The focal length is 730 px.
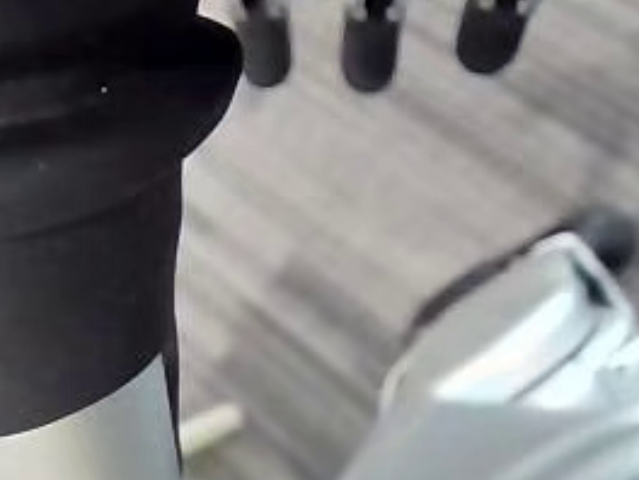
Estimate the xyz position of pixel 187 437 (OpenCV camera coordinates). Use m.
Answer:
(-0.121, 0.181, 0.699)

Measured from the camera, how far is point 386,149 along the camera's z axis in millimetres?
638

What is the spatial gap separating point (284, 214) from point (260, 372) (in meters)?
0.144

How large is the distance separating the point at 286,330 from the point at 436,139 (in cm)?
21.7

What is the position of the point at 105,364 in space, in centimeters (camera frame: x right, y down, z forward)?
(-2.0, 1.2, 7.2)

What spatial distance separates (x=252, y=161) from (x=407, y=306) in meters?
0.201

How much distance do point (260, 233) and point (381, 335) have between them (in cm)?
14.8

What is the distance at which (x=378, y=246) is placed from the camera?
637 millimetres

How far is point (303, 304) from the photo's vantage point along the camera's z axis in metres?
0.663

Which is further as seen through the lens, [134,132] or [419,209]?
[419,209]

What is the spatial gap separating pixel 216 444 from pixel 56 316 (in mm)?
657

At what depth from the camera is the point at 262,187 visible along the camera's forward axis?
2.246ft

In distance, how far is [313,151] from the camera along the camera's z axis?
26.21 inches

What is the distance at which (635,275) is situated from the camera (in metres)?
0.563

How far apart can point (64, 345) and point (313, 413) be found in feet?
1.981

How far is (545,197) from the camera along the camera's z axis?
1.923 ft

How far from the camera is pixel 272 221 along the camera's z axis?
679mm

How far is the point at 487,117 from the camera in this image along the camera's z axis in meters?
0.605

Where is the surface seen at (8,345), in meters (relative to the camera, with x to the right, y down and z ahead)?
(-0.027, 0.009, 0.066)
